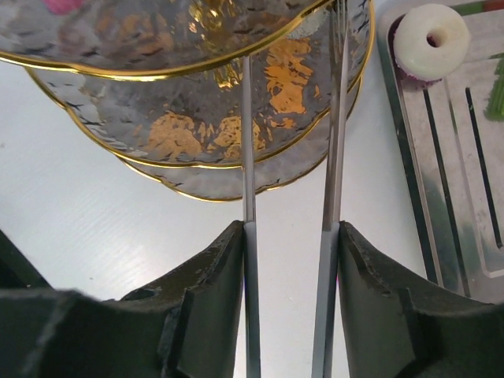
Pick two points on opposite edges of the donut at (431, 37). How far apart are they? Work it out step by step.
Physical size ≈ 6.6 cm
Opposite edges: (398, 27), (464, 57)
Size in the image = sqrt((464 - 398)^2 + (57 - 27)^2) = 72 px
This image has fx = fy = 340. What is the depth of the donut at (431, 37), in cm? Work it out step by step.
Distance from the camera = focal length * physical size / size in the image = 340 * 6.6 / 72 = 31.2 cm
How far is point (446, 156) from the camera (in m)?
0.339
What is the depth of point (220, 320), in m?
0.094
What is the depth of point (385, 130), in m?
0.335
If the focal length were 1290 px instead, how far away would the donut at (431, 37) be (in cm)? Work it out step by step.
Distance from the camera = focal length * physical size / size in the image = 1290 * 6.6 / 72 = 118.2 cm
